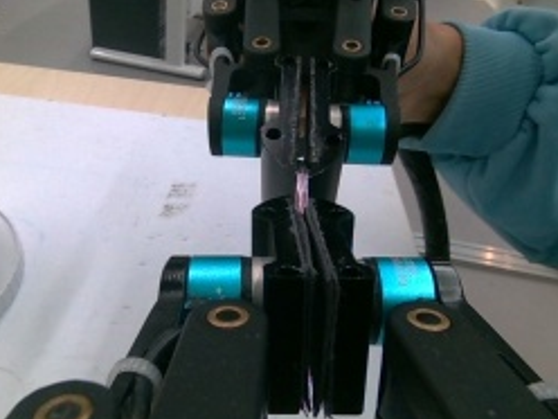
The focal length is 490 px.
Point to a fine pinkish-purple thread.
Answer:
[304, 185]

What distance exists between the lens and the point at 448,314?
0.074 metres

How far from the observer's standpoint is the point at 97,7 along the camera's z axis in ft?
6.703

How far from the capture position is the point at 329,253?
0.299 ft

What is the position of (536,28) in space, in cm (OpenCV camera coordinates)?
(14.4, -10.2, 28.2)

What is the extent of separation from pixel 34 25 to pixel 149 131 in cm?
219.8

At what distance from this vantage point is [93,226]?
38.7 centimetres

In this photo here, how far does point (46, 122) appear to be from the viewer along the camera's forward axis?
49.1 centimetres

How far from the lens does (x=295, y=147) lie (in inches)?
6.16

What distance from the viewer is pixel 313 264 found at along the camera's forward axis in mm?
88

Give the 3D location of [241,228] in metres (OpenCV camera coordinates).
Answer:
(-0.032, 0.016, 0.417)

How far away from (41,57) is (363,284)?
229.2 centimetres

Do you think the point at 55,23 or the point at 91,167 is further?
the point at 55,23

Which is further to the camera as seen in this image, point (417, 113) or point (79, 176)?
point (79, 176)

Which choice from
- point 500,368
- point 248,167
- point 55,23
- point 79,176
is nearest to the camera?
point 500,368

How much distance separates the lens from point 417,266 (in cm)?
8.9

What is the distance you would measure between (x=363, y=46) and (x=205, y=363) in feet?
0.433

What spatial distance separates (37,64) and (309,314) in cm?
222.1
